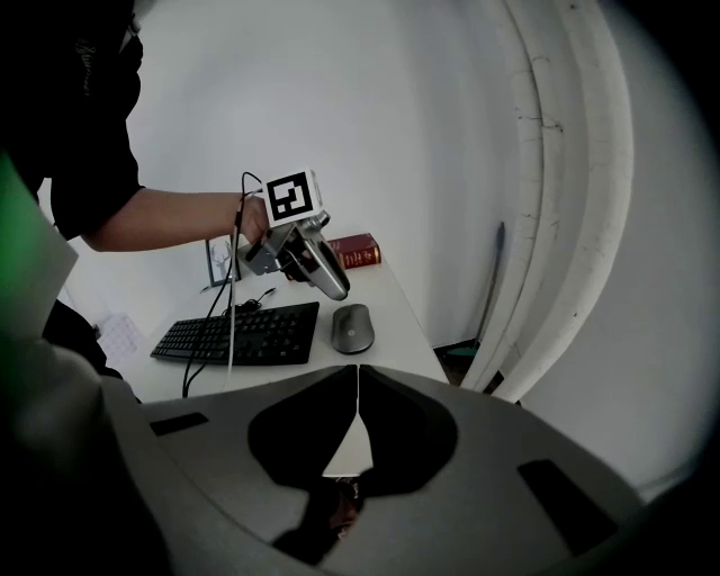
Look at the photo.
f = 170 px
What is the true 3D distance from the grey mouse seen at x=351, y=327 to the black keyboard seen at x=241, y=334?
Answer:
19.9 centimetres.
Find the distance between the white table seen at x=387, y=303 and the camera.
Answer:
30.7 centimetres.
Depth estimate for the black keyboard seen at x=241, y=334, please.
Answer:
25.7 centimetres.
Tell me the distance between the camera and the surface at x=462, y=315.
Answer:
84.0 centimetres.
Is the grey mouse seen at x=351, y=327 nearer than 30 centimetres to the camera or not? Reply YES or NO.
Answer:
YES.
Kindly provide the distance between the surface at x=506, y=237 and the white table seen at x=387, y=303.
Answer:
68.7 centimetres.
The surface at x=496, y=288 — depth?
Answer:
69.3 centimetres.
